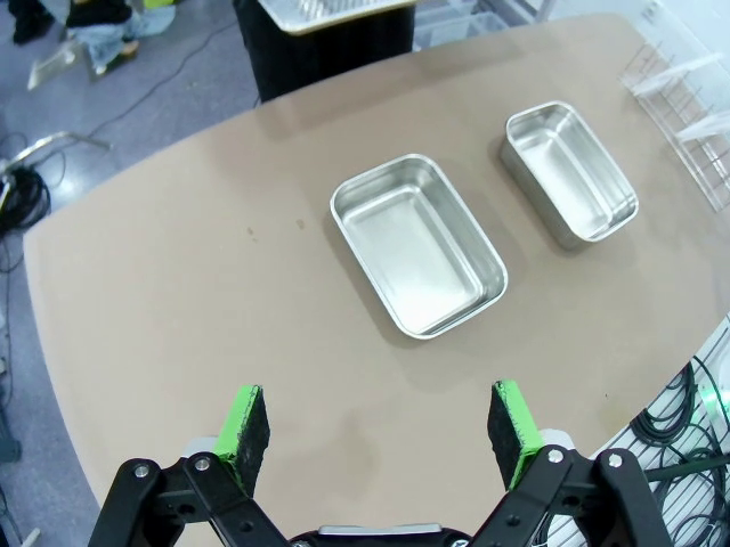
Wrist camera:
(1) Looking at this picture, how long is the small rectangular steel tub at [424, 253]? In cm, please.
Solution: About 19.0 centimetres.
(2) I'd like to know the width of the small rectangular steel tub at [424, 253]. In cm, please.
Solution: 13.0 centimetres or so.
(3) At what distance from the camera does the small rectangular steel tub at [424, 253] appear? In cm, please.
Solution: Around 46.0 centimetres.
